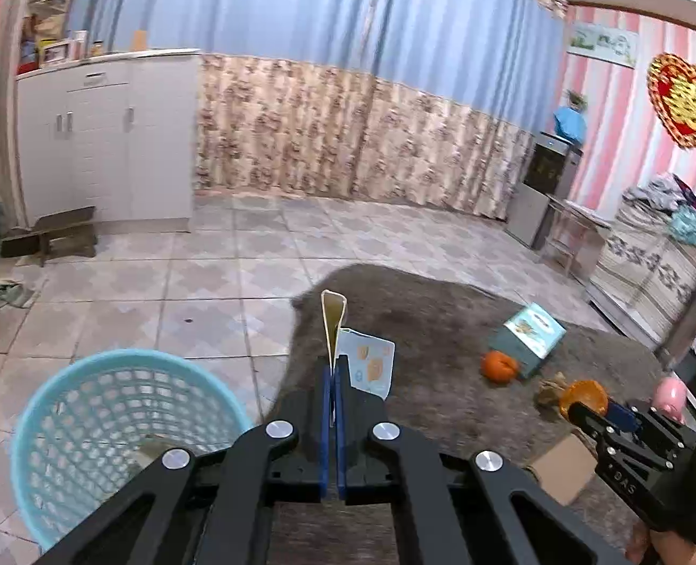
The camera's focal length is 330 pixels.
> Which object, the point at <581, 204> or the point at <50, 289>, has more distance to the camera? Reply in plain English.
In terms of distance to the camera, between the point at <581, 204> and the point at <50, 289> the larger belongs to the point at <581, 204>.
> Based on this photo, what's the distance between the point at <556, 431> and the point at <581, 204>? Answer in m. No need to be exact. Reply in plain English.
The point at <556, 431> and the point at <581, 204> are 2.9 meters apart.
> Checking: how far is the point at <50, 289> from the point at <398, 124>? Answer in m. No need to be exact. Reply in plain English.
The segment joining the point at <50, 289> and the point at <398, 124> has a length of 2.4 meters.
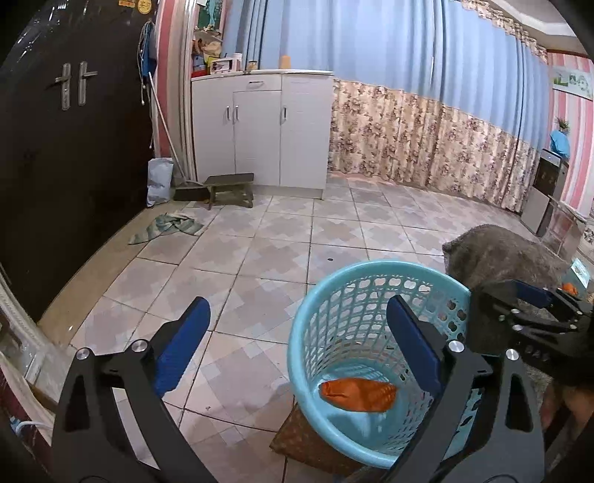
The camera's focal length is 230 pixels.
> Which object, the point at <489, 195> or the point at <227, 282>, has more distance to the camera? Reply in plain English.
In terms of distance to the camera, between the point at <489, 195> and the point at <227, 282> the larger belongs to the point at <489, 195>.
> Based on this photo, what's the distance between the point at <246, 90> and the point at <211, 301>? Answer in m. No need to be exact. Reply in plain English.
The point at <246, 90> and the point at <211, 301> are 1.3 meters apart.
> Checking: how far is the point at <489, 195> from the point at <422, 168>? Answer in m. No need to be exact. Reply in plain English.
The segment joining the point at <489, 195> and the point at <422, 168> has a length of 1.1 meters.
